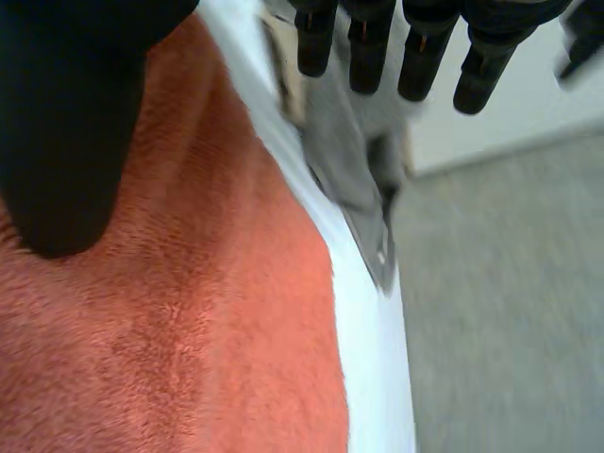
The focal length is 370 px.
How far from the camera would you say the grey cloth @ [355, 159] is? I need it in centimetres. 43.6
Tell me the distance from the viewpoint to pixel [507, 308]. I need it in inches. 24.4
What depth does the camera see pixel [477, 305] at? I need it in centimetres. 64.7
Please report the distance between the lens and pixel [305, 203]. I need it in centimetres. 38.0
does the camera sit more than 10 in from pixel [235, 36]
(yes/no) yes
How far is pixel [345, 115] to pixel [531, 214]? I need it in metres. 0.486
